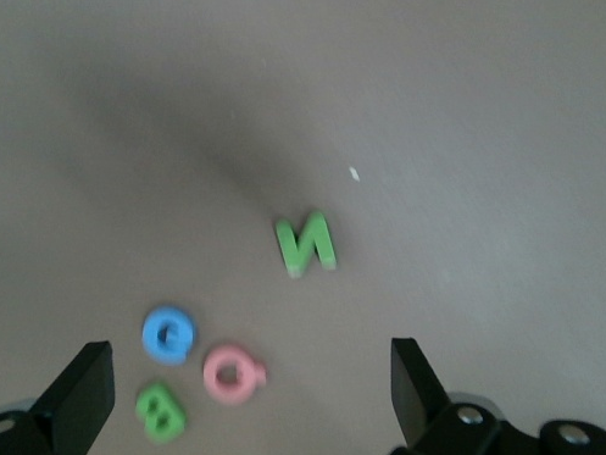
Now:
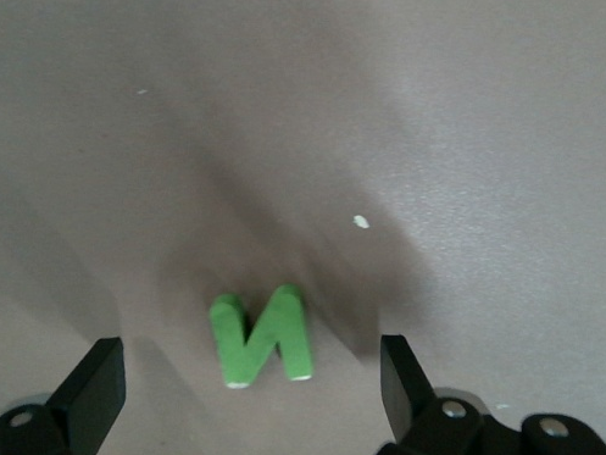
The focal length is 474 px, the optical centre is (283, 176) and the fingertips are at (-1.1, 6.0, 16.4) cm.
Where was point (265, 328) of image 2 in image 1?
[307, 236]
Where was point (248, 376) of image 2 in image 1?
[301, 269]
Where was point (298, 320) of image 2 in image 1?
[325, 230]
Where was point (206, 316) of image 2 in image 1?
[273, 232]
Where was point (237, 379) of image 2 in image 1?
[294, 272]
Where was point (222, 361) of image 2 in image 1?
[285, 258]
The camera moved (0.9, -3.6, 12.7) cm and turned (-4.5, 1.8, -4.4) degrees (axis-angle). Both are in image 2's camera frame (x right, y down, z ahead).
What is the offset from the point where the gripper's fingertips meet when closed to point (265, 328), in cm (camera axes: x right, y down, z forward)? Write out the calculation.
Same point in image 1: (307, 236)
Lens distortion: small
Corrected for the turn = (307, 236) rotated by (4.5, -1.8, 4.4) degrees = (289, 200)
Disparity in y = 200 - 328 = -128 px
Pixels from centre = 200 - 176 = 24 px
Depth = (focal length * move down - pixels from centre * move ahead) / disparity = (474 * (-3.6) - 24 * 12.7) / (-128) = (-1706.4 - 304.8) / (-128) = -2011.2 / (-128) = 15.7 cm
Right of the camera = (x - centre x) * depth / focal length = (265 - 283) * 15.7 / 474 = -0.6 cm
Down from the camera = (y - centre y) * depth / focal length = (328 - 176) * 15.7 / 474 = 5.0 cm
From the fingertips = (right, down, depth) - fingertips = (-0.6, 5.0, 15.7) - (-1.1, 6.0, 16.4) = (0.5, -1.0, -0.7) cm
Would the fingertips close on that exact spot? yes
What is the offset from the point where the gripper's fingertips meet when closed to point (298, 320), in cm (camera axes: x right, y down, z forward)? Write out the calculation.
Same point in image 1: (325, 230)
Lens distortion: small
Corrected for the turn = (325, 230) rotated by (4.5, -1.8, 4.4) degrees = (307, 195)
Disparity in y = 195 - 320 = -125 px
Pixels from centre = 195 - 176 = 19 px
Depth = (focal length * move down - pixels from centre * move ahead) / disparity = (474 * (-3.6) - 19 * 12.7) / (-125) = (-1706.4 - 241.3) / (-125) = -1947.7 / (-125) = 15.6 cm
Right of the camera = (x - centre x) * depth / focal length = (298 - 283) * 15.6 / 474 = 0.5 cm
Down from the camera = (y - centre y) * depth / focal length = (320 - 176) * 15.6 / 474 = 4.7 cm
From the fingertips = (right, down, depth) - fingertips = (0.5, 4.7, 15.6) - (-1.1, 6.0, 16.4) = (1.6, -1.3, -0.8) cm
Would the fingertips close on that exact spot? maybe
